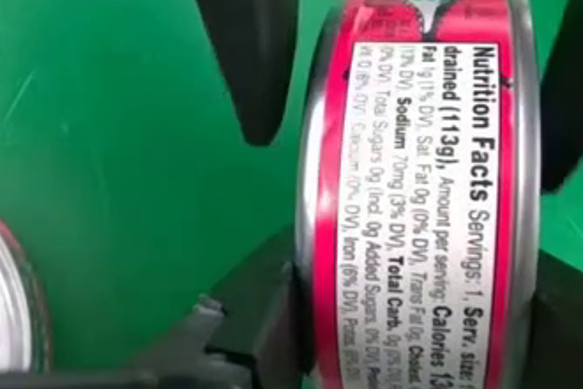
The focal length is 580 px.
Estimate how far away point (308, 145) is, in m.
0.089
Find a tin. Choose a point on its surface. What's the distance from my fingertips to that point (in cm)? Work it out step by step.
Where the fingertips would meet: pixel (394, 252), depth ≈ 10.9 cm
Tin: pixel (417, 165), depth ≈ 8.5 cm
Ahead = object depth - fingertip depth = 8.5 - 10.9 = -2.4 cm
Right of the fingertips ≈ 0.1 cm
Down from the fingertips ≈ -1.7 cm
Distance = √(ahead² + right² + down²) = √((-2.4)² + 0.1² + (-1.7)²) = 2.9 cm
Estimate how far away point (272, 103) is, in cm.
9.7
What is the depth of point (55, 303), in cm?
13.2
